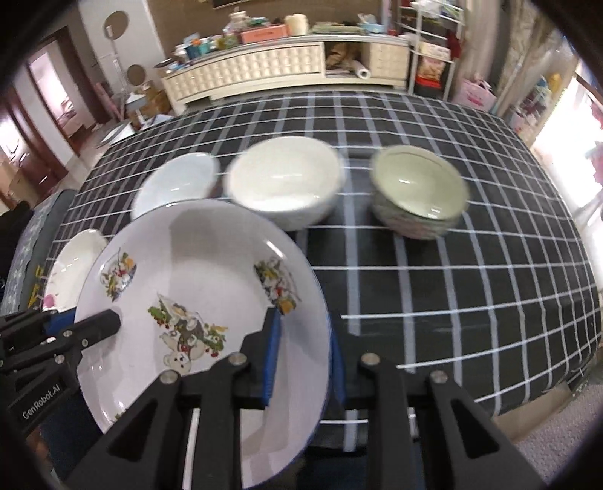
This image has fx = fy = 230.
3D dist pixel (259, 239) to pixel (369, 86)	1.71 m.
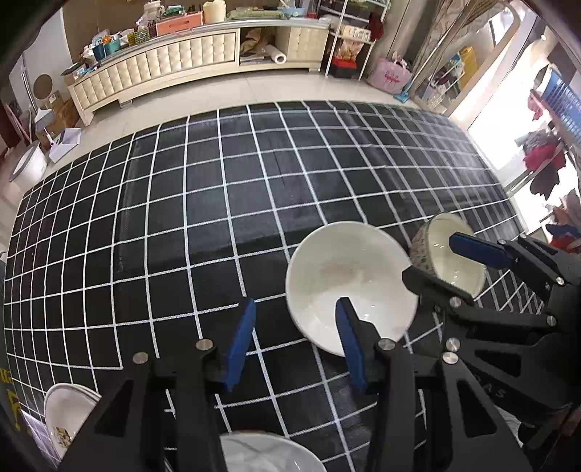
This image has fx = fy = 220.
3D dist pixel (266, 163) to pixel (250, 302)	0.21 m.
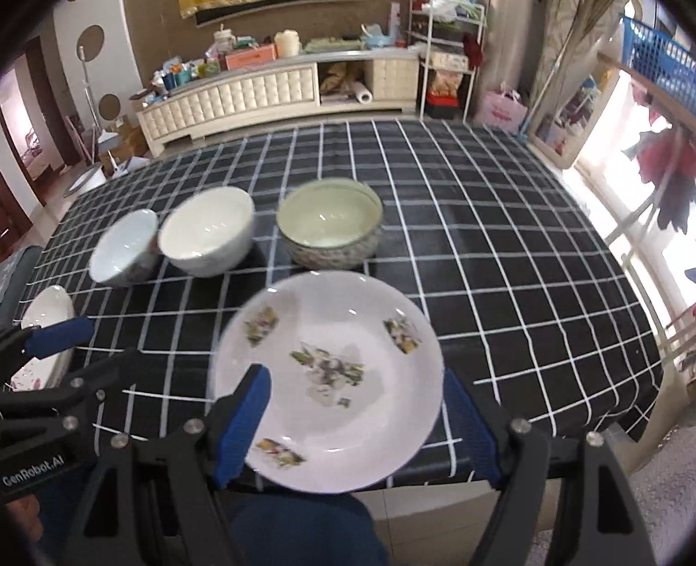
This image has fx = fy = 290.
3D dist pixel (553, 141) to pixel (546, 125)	0.14 m.
